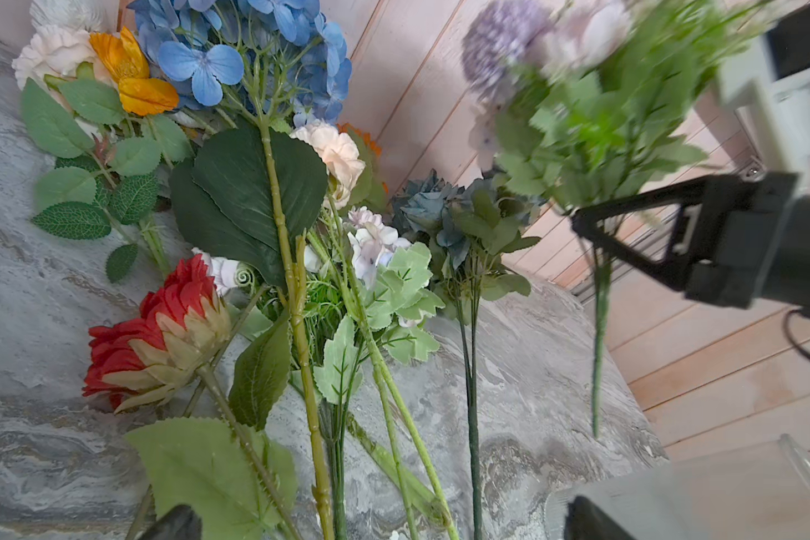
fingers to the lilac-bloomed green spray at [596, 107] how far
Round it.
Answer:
24 centimeters
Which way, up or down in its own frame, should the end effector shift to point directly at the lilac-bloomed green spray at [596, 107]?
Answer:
up
